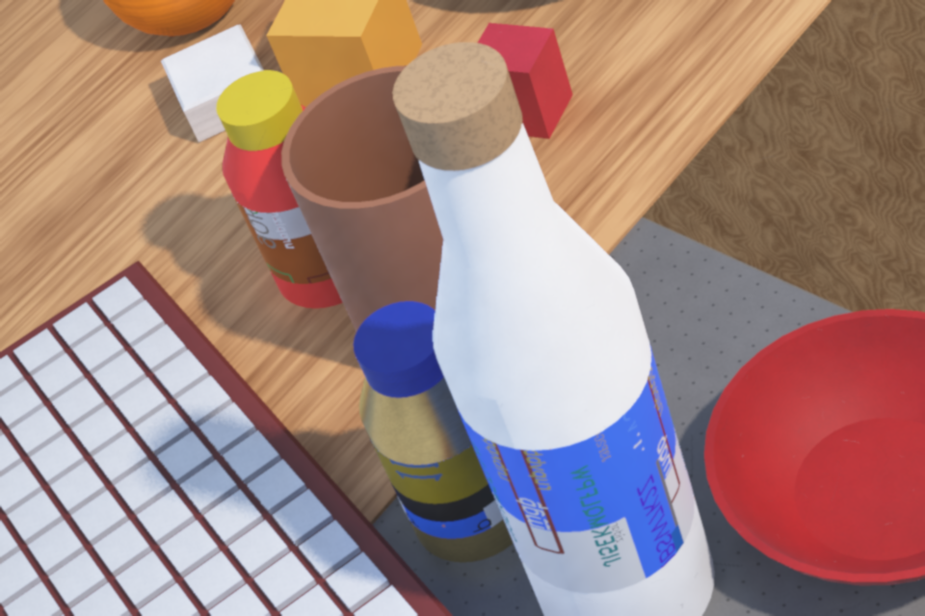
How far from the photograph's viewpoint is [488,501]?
2.170 feet

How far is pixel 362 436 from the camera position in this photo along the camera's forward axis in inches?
28.75

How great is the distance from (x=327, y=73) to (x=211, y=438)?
19.3cm

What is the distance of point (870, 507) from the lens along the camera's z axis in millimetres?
649

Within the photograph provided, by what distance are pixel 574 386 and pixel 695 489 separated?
0.499 feet

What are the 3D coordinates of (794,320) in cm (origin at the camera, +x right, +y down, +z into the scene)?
(12.2, 0.5, 71.6)

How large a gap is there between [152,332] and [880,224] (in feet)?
2.279

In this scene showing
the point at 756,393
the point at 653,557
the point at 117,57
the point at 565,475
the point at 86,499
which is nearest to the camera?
the point at 565,475

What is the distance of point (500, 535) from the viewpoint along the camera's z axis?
0.675m

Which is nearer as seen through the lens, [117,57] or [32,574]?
[32,574]

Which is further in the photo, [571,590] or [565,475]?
[571,590]

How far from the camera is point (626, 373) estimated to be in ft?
1.810

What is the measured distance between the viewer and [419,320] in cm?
62.9

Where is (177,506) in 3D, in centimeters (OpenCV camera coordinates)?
(-10.4, 7.2, 70.8)

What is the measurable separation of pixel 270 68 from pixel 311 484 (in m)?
0.259

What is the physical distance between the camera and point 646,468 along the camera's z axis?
0.579 meters

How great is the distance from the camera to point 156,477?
28.35 inches
